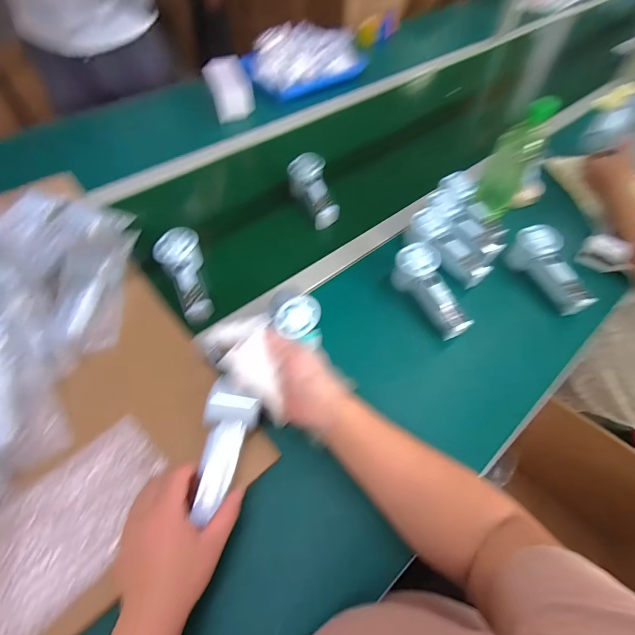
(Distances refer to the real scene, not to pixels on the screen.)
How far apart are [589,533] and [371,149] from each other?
5.125 ft

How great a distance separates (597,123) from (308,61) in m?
0.72

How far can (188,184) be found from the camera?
1.30 m

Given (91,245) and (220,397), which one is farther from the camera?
(91,245)

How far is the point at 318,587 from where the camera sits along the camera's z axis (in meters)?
0.37

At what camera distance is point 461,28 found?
1.80 m

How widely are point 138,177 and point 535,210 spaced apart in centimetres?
86.0

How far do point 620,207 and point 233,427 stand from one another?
2.699 ft

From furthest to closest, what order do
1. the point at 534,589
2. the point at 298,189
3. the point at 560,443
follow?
the point at 560,443 > the point at 298,189 > the point at 534,589

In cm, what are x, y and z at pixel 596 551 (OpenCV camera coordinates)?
(84.8, 71.0, 101.8)

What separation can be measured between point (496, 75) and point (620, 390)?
119.7cm

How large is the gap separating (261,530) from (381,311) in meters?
0.40

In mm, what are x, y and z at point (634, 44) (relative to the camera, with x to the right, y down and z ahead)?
(956, -824, 1010)

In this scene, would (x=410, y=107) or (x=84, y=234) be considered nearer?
(x=84, y=234)

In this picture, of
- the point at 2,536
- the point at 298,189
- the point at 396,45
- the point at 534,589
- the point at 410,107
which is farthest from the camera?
the point at 396,45

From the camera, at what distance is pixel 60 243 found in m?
0.53

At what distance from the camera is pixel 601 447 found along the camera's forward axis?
93.9cm

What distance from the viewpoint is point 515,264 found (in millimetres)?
576

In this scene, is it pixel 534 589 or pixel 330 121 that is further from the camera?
pixel 330 121

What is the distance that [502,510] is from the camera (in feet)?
1.09

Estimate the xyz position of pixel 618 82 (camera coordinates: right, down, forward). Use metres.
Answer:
(0.874, -0.682, 0.972)

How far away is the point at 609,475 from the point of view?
0.94 metres

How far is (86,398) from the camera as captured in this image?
42.4 cm
